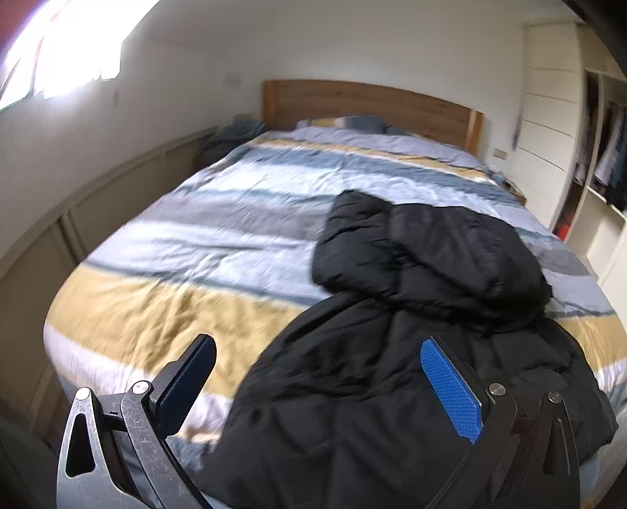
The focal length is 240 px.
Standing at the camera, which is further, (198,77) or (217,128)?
(217,128)

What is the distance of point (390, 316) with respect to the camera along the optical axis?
1.004 ft

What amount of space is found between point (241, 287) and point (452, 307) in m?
0.327

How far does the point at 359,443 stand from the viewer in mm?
162

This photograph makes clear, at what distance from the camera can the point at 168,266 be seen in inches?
16.43

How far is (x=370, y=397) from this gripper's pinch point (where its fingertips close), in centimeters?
13.5

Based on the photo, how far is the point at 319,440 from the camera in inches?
6.59

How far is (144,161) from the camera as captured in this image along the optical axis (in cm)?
105.0

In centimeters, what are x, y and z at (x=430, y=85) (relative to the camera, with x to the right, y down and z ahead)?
(90.6, -144.7, 136.4)

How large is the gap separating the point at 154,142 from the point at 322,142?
1.084 meters

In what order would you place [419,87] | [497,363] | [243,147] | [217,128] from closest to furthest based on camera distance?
[497,363]
[243,147]
[419,87]
[217,128]

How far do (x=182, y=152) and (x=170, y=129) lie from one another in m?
0.223

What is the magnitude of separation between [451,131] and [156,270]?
2152 mm

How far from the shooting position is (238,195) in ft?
2.276

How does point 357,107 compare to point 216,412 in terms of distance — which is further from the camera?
point 357,107

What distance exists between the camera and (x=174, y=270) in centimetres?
41.0

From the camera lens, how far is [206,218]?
0.568m

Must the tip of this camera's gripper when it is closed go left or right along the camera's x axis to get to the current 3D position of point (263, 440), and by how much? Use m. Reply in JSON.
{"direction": "left", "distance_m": 0.047}

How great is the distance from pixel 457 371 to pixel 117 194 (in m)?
1.457

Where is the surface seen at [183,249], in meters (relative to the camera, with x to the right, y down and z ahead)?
(-0.290, -0.036, 0.464)

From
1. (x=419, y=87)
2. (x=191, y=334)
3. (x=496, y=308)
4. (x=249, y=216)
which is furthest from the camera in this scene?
(x=419, y=87)

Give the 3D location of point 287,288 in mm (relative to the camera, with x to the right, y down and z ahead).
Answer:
(-51, 38, 402)

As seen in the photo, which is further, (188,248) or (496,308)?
(188,248)

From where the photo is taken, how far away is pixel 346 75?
4.682 feet

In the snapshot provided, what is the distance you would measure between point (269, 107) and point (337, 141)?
2.333 ft

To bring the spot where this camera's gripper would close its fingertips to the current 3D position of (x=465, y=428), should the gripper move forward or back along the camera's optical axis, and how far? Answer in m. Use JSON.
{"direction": "back", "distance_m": 0.075}

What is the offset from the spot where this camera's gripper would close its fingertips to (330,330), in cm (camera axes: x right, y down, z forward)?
(1.6, 4.4, 15.7)
